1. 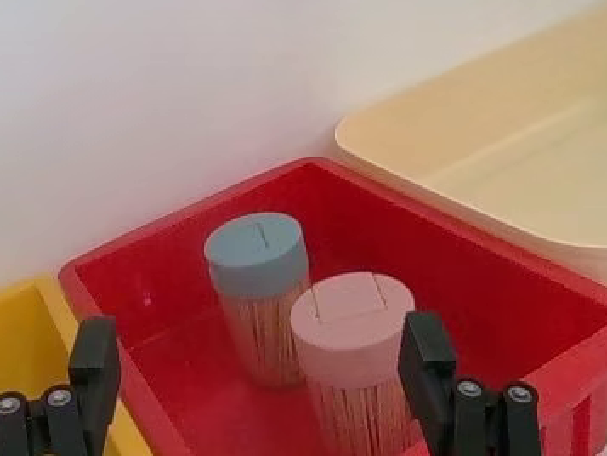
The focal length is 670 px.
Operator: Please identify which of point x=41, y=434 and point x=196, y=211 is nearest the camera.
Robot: point x=41, y=434
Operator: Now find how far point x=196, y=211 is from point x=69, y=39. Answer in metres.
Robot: approx. 0.119 m
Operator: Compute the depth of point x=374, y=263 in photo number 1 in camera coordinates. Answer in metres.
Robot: approx. 0.401 m
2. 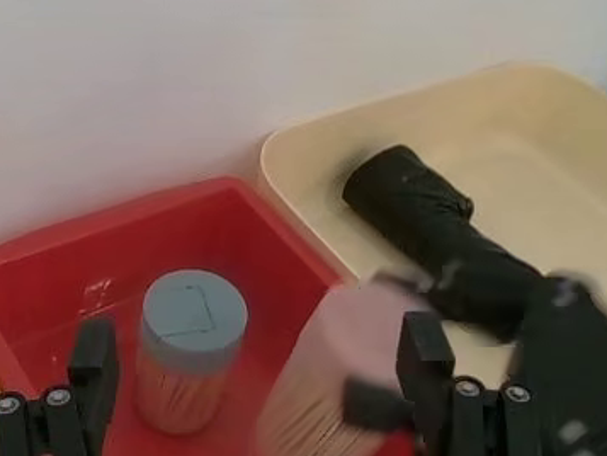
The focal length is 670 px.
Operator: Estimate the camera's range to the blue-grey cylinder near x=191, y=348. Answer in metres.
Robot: approx. 0.297 m
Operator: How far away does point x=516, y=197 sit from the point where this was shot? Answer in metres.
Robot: approx. 0.586 m
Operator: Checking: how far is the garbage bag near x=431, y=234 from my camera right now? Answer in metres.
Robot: approx. 0.474 m
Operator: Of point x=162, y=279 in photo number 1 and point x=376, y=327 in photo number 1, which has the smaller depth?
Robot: point x=376, y=327 in photo number 1
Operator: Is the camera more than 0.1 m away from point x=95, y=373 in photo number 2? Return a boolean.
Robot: true
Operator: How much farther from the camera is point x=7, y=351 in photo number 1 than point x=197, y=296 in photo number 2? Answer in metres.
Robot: 0.050 m
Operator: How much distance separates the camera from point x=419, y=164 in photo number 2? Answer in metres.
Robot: approx. 0.520 m
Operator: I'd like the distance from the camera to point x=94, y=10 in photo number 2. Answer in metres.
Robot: approx. 0.306 m
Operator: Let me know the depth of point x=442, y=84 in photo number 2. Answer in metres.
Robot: approx. 0.537 m
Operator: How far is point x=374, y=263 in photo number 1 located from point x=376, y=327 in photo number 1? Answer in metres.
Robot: approx. 0.148 m
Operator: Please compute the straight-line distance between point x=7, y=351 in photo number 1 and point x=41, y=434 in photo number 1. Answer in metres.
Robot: approx. 0.257 m
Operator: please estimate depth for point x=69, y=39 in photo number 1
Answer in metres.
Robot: approx. 0.360 m
